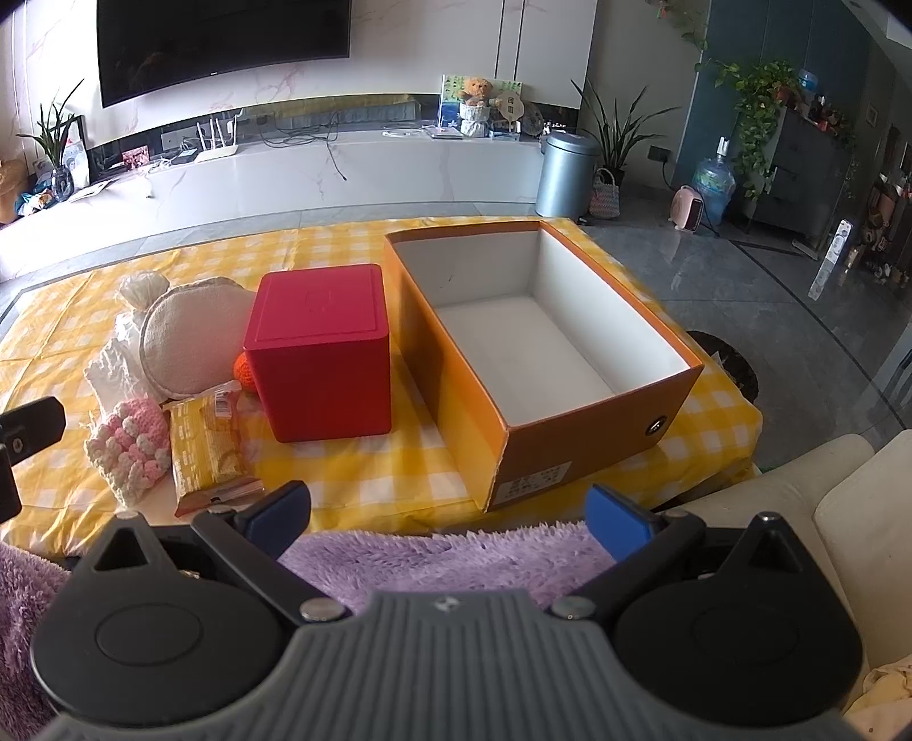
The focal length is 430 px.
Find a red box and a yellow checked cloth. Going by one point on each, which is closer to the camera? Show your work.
Red box: at (318, 330), depth ≈ 32.1 cm
Yellow checked cloth: at (397, 482), depth ≈ 36.5 cm
Depths: 32.1 < 36.5
Closer: red box
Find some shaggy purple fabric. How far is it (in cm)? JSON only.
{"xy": [479, 557], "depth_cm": 21.2}
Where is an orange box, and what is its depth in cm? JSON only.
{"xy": [546, 374], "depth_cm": 47.7}
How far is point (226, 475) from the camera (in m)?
0.317
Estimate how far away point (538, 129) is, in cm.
179.4
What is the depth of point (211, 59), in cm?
120.3
